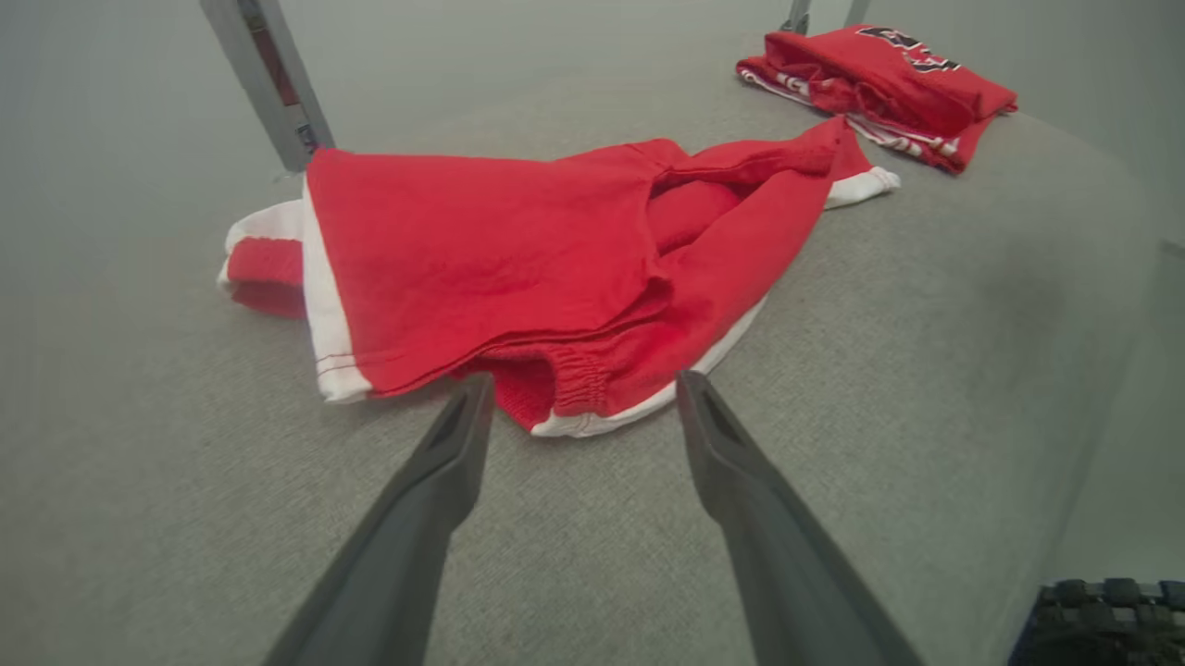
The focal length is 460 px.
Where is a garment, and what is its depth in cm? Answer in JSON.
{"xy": [862, 70], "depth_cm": 33.4}
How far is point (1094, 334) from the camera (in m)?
0.240
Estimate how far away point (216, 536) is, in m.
0.159
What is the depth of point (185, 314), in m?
0.230
